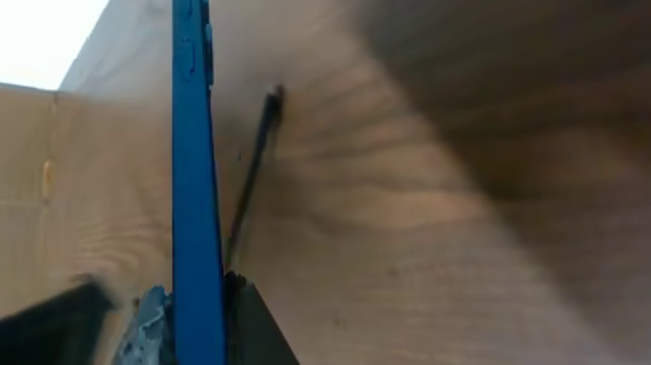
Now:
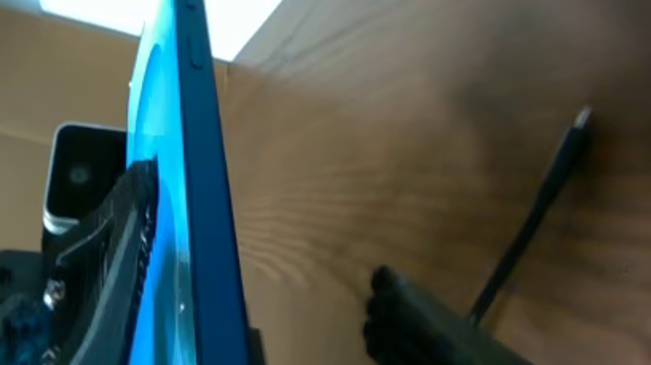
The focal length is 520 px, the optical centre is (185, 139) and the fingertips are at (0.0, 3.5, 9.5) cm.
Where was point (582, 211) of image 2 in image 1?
[279, 147]
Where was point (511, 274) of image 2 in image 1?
[254, 203]
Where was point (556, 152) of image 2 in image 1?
[260, 114]
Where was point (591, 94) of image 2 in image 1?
[276, 73]
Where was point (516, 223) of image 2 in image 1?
[250, 168]
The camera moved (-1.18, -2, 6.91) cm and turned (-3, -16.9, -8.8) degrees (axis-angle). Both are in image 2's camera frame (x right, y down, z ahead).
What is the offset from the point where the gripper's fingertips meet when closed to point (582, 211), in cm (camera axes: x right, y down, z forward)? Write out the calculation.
In image 1: (279, 147)
Lens distortion: small
Without the rotation = (279, 147) rotated by (3, 16.9, 8.8) degrees = (450, 148)
Disparity in x = 450 - 582 = -132 px
Pixels from centre = 450 - 185 = 265 px
Depth = (focal length × move right - pixels from centre × move ahead) / disparity = (520 × (-1.18) - 265 × 6.91) / (-132) = (-613.6 - 1831.15) / (-132) = -2444.75 / (-132) = 18.5 cm
Right of the camera ≈ 14.4 cm
Down from the camera ≈ 2.6 cm
From the fingertips = (right, down, depth) - fingertips = (14.4, 2.6, 18.5) - (0.0, 3.5, 9.5) = (14.4, -0.9, 9.0) cm
Would the fingertips close on that exact spot? no
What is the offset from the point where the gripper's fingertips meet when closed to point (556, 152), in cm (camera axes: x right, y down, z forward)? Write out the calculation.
In image 1: (260, 114)
Lens distortion: small
Without the rotation = (260, 114) rotated by (3, 16.9, 8.8) degrees = (434, 108)
Disparity in x = 434 - 556 = -122 px
Pixels from centre = 434 - 185 = 249 px
Depth = (focal length × move right - pixels from centre × move ahead) / disparity = (520 × (-1.18) - 249 × 6.91) / (-122) = (-613.6 - 1720.59) / (-122) = -2334.19 / (-122) = 19.1 cm
Right of the camera ≈ 13.8 cm
Down from the camera ≈ 0.5 cm
From the fingertips = (right, down, depth) - fingertips = (13.8, 0.5, 19.1) - (0.0, 3.5, 9.5) = (13.8, -3.0, 9.6) cm
Would the fingertips close on that exact spot? no
